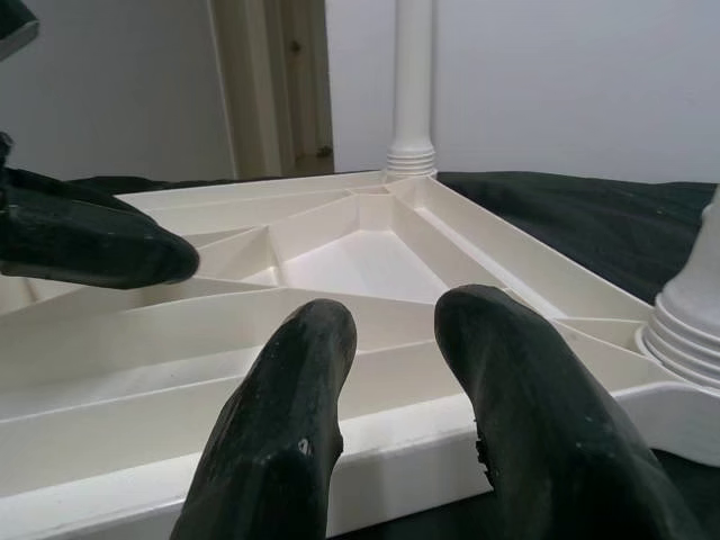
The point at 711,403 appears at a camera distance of 0.141 meters.
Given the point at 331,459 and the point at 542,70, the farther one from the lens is the point at 542,70.
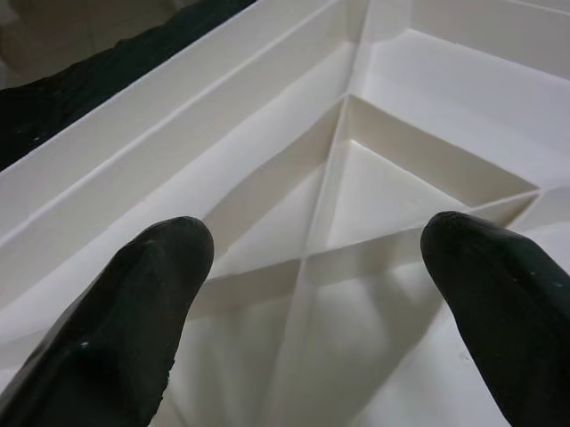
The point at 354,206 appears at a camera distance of 0.174 meters.
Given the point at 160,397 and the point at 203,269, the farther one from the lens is the point at 203,269.
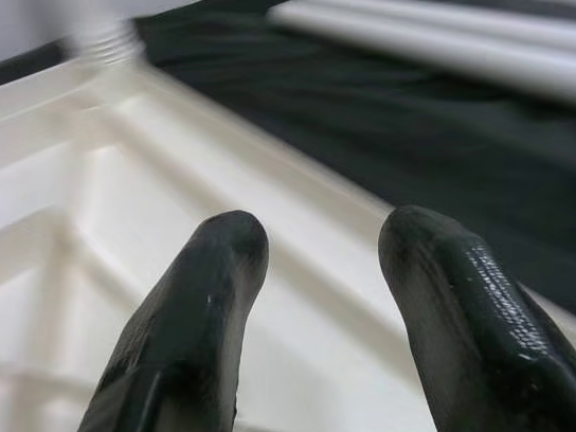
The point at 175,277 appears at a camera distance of 0.069 meters.
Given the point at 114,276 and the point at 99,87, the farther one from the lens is the point at 99,87.
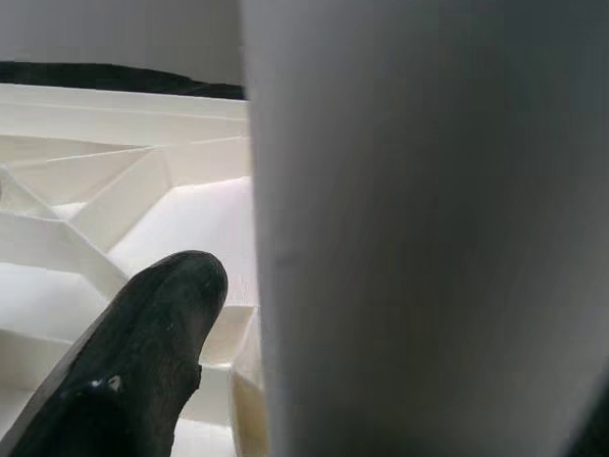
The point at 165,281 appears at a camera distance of 0.079 meters.
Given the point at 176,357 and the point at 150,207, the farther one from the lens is the point at 150,207.
